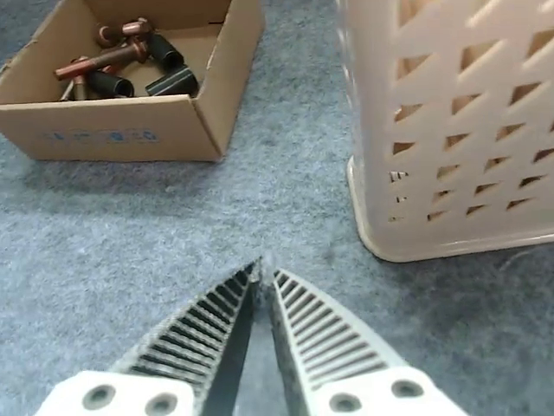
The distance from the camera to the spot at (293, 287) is 120 mm.
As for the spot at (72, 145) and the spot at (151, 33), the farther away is the spot at (151, 33).
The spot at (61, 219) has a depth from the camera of 248 mm.
